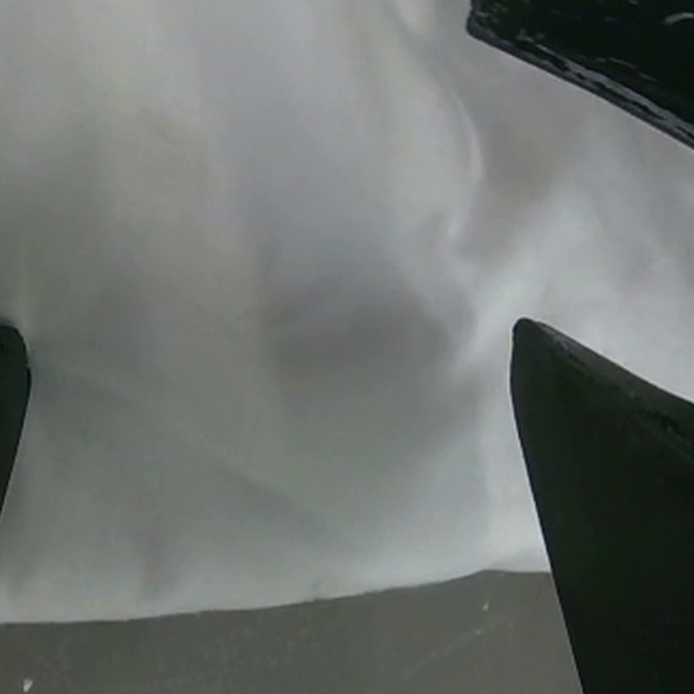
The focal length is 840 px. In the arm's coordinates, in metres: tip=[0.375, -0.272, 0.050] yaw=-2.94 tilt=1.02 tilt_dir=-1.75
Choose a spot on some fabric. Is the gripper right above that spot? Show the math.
Fabric: pixel (43, 26)
Spot straight below the gripper: (229, 340)
Offset right in the image: about -0.036 m
Offset up in the image: about 0.055 m
Image right, in the arm's axes = (cos(yaw), sin(yaw)) = (cos(-2.94), sin(-2.94)) = (-0.980, -0.200)
Image up, in the arm's axes = (-sin(yaw), cos(yaw)) = (0.200, -0.980)
Move = offset right * image right + offset up * image up = -0.036 * (-0.980, -0.200) + 0.055 * (0.200, -0.980) = (0.046, -0.047) m
Target = tip + move = (0.375, -0.272) + (0.046, -0.047) = (0.421, -0.319) m
Distance to move = sqrt(0.046^2 + (-0.047)^2) = 0.066 m
Lined up (within 0.02 m)? 0.066 >= 0.02, so no
